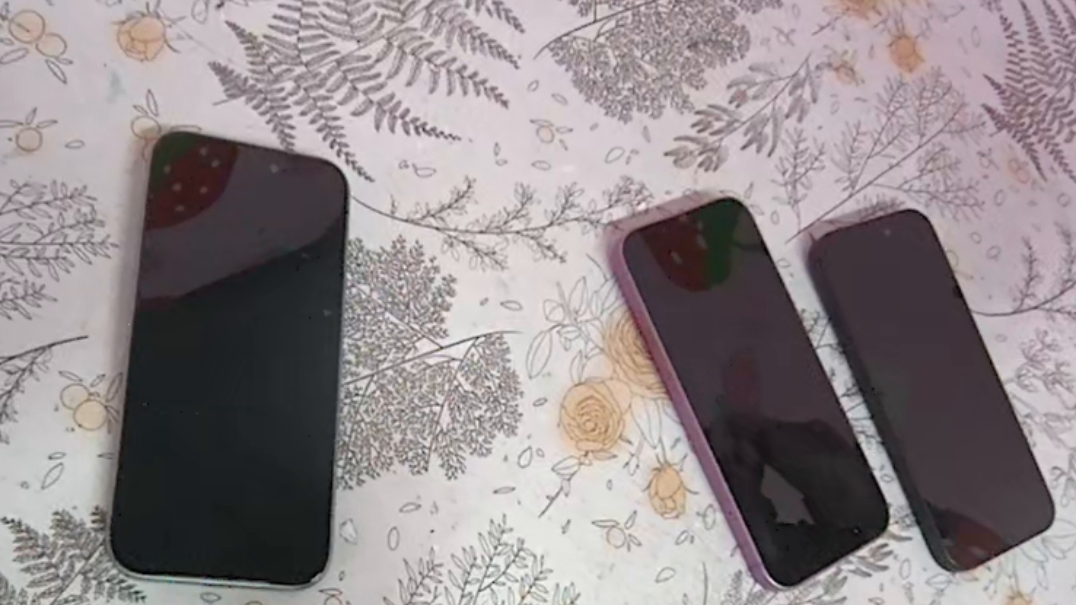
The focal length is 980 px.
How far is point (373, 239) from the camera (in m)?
0.36
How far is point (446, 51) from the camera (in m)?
0.39
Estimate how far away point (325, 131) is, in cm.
36.2
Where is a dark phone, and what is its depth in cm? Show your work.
Pixel: (222, 499)
Edge pixels: (216, 579), (260, 146)
Span in the image = sqrt((260 - 216)^2 + (579 - 146)^2) = 435 px
Real span ≈ 14.0 cm
Distance from the camera = focal length * real span / span in the image = 980 * 14.0 / 435 = 31.5 cm
